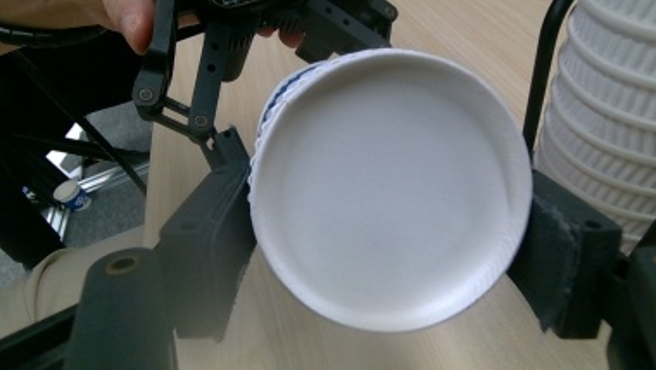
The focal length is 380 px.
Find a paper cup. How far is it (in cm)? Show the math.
Position in the image: (391, 182)
Edge pixels: (375, 329), (406, 50)
Apparent span = √((406 − 375)² + (329 − 50)²) = 281 px
Real span ≈ 5.7 cm
Depth = focal length × real span / apparent span = 380 × 5.7 / 281 = 7.7 cm
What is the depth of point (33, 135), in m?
1.317
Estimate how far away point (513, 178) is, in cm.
7.9
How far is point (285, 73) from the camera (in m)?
0.387
